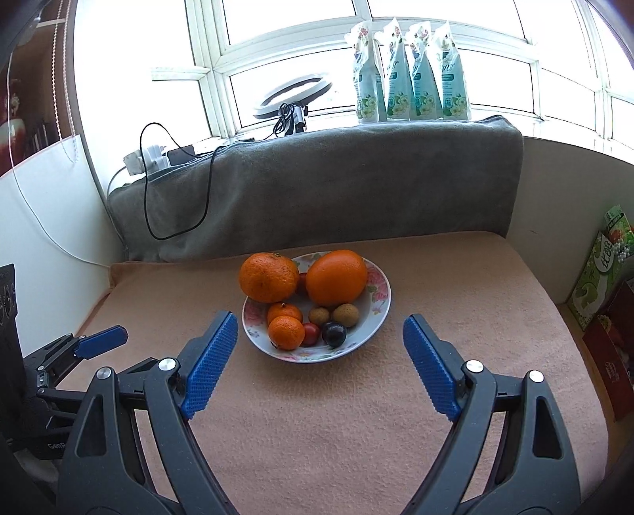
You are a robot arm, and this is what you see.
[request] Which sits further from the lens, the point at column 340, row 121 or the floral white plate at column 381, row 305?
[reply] The point at column 340, row 121.
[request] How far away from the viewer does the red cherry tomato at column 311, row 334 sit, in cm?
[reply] 25.1 cm.
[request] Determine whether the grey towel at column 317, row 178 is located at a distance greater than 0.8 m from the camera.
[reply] No.
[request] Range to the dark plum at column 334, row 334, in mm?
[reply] 226 mm.
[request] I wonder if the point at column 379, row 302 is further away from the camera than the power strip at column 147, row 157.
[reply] No.
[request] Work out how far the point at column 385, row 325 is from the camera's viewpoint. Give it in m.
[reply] 0.262 m.
